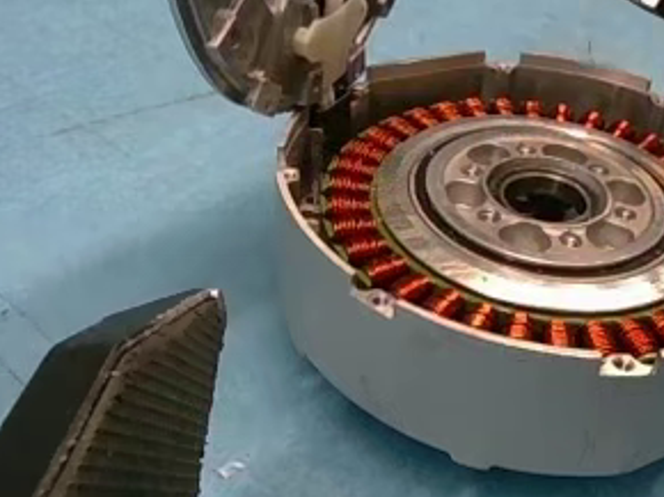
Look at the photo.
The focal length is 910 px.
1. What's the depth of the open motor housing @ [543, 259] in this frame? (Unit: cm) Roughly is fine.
14 cm
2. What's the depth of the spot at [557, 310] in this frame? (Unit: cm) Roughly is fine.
13 cm
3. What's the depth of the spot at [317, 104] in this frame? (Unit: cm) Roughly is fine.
16 cm
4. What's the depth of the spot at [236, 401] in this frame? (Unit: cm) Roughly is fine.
15 cm
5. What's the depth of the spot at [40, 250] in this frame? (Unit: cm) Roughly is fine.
18 cm
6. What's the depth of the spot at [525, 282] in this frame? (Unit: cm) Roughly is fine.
14 cm
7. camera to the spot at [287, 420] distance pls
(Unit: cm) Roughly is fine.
15 cm
